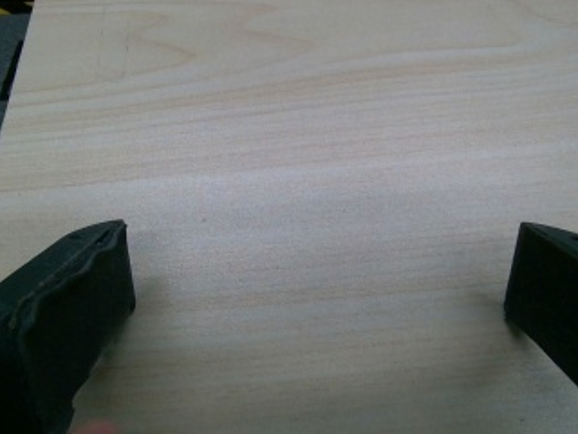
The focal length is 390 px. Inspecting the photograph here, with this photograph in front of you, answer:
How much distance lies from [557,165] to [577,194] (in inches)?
0.41

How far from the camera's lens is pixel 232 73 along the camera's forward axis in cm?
13.3

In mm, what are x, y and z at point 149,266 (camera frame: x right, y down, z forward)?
(-37, 13, 103)

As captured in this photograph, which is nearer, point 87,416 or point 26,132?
point 87,416

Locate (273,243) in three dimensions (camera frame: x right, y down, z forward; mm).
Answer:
(-4, 7, 106)

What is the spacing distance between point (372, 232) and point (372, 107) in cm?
4.4

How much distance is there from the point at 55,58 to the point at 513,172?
0.510 ft

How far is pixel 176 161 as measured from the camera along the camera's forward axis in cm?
11.7

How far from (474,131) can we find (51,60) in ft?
0.472

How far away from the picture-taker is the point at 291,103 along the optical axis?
0.127 m

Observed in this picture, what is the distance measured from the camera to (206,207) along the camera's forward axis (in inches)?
4.34

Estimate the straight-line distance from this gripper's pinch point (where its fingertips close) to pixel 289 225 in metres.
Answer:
0.011

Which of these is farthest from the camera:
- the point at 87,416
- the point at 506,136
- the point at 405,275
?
the point at 506,136

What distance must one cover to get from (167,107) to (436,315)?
0.100 meters

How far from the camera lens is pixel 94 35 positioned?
140 mm

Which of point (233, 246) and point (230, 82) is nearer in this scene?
point (233, 246)

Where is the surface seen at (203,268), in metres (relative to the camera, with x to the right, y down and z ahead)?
(-0.022, 0.013, 0.102)

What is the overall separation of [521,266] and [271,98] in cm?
8.6

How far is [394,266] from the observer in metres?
0.103

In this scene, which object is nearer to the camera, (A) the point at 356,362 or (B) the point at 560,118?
(A) the point at 356,362

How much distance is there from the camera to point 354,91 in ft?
0.425

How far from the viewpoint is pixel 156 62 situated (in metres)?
0.135

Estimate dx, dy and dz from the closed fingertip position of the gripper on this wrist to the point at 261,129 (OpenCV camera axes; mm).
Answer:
(-17, -35, 9)

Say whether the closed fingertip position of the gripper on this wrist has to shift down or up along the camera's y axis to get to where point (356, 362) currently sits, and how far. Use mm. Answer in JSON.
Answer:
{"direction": "down", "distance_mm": 27}

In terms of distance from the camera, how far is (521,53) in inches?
5.45

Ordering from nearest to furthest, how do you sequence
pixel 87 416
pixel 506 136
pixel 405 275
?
pixel 87 416, pixel 405 275, pixel 506 136

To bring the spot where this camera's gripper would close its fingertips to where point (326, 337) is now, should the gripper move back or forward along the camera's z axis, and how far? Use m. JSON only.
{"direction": "back", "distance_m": 0.019}
